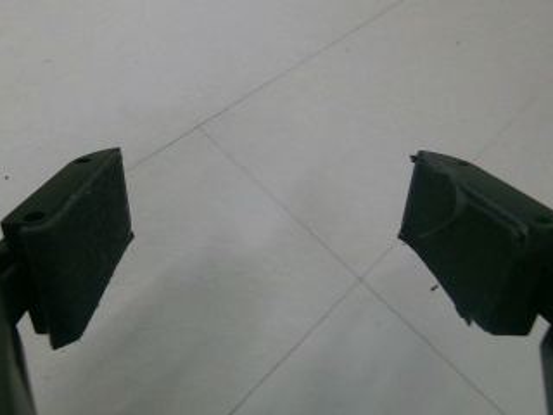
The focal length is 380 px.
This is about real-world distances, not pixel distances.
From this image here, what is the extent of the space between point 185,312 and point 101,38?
0.150m

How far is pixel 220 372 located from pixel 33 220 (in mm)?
74

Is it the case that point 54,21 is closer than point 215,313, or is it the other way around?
point 215,313

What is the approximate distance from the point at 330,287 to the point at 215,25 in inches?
6.04

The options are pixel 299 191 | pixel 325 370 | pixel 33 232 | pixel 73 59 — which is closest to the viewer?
pixel 33 232

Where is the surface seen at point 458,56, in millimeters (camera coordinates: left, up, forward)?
(-98, 82, 212)

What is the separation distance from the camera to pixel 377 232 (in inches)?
5.89

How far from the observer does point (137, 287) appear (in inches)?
4.90

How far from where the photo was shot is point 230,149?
160 mm

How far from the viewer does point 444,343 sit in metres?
0.131

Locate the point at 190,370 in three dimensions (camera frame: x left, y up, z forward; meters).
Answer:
(0.027, -0.051, 0.114)

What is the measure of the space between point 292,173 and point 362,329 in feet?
0.216

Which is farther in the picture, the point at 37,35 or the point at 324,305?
the point at 37,35

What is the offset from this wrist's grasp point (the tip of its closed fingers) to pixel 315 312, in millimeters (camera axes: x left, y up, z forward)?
(-18, -40, 22)

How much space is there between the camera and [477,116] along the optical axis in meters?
0.190

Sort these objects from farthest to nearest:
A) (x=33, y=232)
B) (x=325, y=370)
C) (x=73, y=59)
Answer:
(x=73, y=59)
(x=325, y=370)
(x=33, y=232)

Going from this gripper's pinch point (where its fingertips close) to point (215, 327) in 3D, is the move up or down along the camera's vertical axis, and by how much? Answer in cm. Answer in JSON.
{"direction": "down", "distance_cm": 4.4}

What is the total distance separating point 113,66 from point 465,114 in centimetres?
17.3

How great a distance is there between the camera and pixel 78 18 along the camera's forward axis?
0.192 m

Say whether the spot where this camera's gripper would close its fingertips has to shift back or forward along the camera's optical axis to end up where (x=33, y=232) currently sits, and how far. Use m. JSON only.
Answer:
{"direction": "back", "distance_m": 0.044}

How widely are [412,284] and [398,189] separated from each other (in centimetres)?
4.1

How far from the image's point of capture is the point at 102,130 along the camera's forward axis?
0.156m

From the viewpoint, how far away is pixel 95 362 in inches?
4.36

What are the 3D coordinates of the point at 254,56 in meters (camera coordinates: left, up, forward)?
(0.011, 0.078, 0.193)

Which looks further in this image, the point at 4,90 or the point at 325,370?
the point at 4,90

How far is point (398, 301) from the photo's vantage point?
13.6 centimetres

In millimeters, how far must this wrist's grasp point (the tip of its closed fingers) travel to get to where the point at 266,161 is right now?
54
